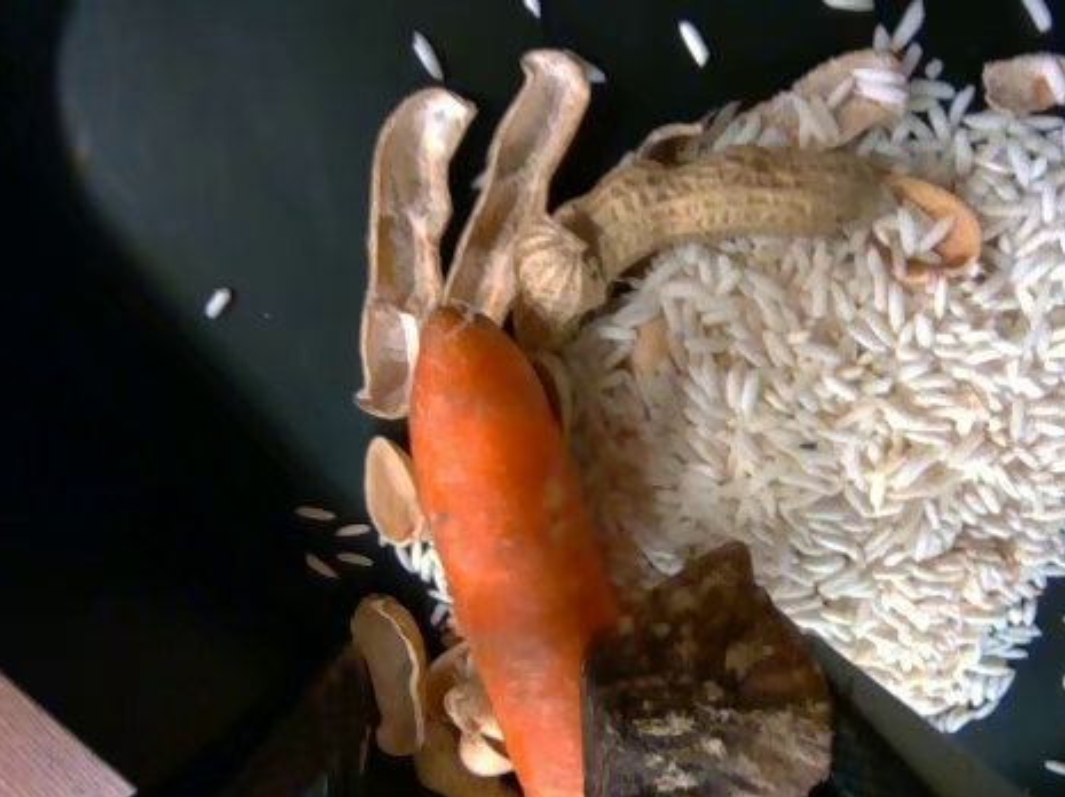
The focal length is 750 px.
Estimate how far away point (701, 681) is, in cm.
7.4
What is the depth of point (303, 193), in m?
0.11
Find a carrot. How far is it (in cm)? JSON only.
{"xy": [495, 470], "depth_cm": 9.6}
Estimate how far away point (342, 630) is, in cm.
14.1
